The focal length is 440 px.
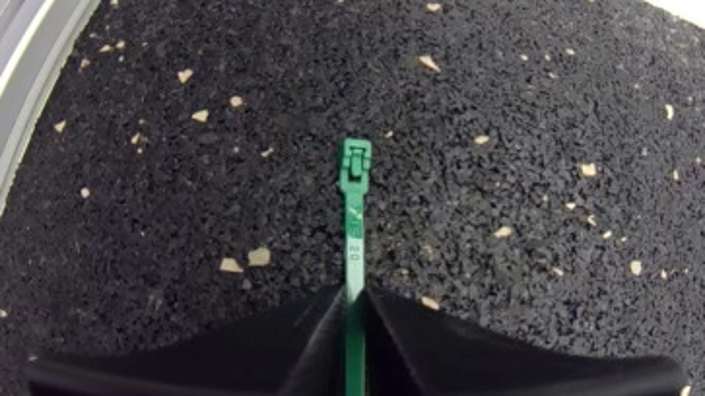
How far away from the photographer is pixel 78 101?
133 millimetres

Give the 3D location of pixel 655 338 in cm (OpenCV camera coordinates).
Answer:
(9.8, 4.7, 11.4)

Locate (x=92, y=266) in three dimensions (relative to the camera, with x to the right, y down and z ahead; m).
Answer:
(-0.079, 0.022, 0.116)

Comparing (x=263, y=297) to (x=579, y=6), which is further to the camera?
(x=579, y=6)

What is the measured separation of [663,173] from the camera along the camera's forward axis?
0.131 metres

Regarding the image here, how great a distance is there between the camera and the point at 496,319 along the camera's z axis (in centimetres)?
11.6

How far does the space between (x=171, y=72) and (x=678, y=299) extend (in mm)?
189

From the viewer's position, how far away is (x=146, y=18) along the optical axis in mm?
144

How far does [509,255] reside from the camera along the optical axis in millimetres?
121

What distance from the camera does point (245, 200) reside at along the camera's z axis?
4.89 inches

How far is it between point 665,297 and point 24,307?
0.209 meters

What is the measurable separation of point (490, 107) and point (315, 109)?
0.183 feet

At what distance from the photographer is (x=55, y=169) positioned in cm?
12.5

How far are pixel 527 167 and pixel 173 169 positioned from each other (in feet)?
0.356

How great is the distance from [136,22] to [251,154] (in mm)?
76

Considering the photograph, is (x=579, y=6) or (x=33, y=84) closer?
(x=33, y=84)

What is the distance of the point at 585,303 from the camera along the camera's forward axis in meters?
0.117

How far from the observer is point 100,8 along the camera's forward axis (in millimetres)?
146

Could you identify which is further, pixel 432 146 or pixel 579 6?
pixel 579 6

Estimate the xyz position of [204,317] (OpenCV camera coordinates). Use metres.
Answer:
(-0.041, 0.033, 0.114)

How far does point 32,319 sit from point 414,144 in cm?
13.4
